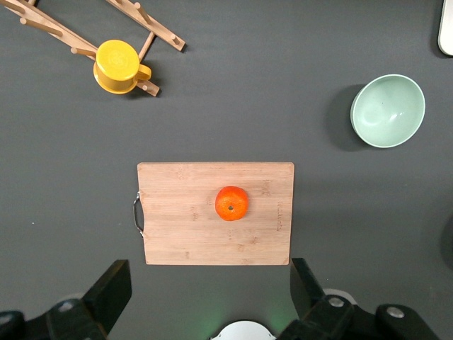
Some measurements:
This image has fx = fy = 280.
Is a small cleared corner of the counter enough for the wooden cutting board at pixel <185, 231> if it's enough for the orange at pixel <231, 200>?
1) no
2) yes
1)

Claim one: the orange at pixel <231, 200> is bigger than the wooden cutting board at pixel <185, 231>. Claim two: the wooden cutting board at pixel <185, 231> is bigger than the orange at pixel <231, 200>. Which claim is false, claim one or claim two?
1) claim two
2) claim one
2)

